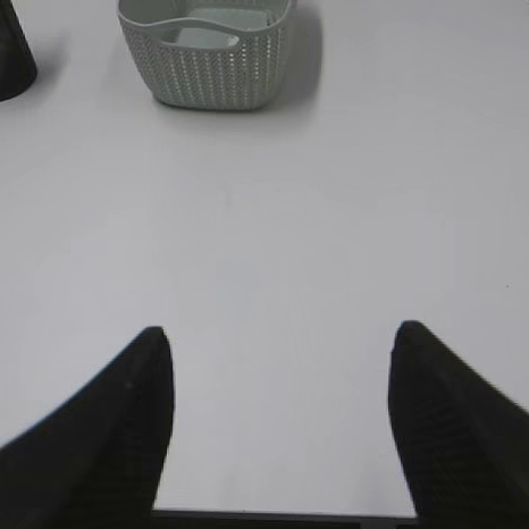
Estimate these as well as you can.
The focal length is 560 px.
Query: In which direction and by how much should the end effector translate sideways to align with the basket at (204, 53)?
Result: Left by 5.8 centimeters.
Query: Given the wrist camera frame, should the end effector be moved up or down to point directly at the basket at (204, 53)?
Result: Up.
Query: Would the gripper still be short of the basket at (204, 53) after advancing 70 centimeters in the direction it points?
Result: No.
